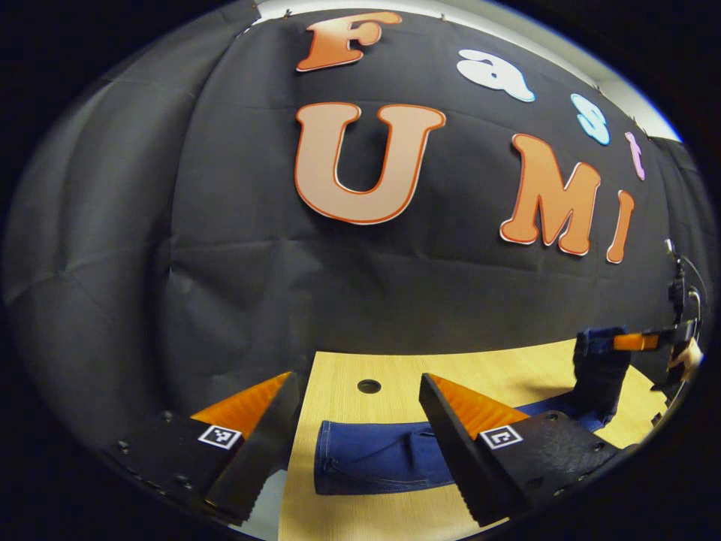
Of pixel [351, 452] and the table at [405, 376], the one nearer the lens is pixel [351, 452].
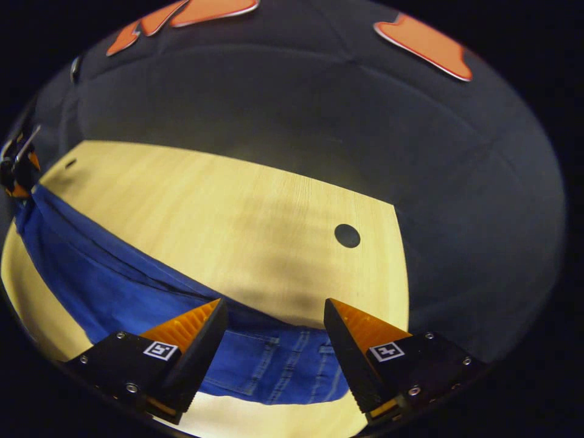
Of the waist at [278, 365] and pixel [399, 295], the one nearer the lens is the waist at [278, 365].
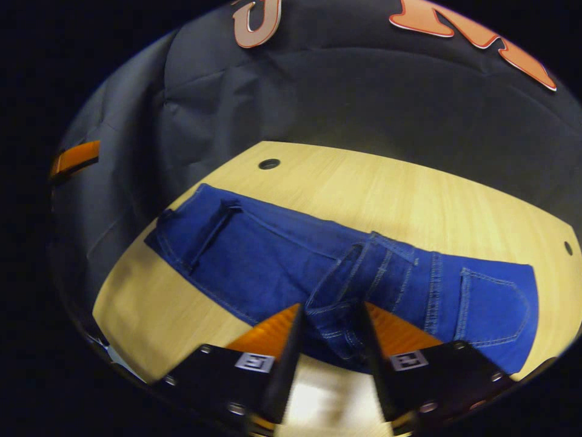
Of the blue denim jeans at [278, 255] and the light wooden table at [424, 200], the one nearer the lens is the blue denim jeans.
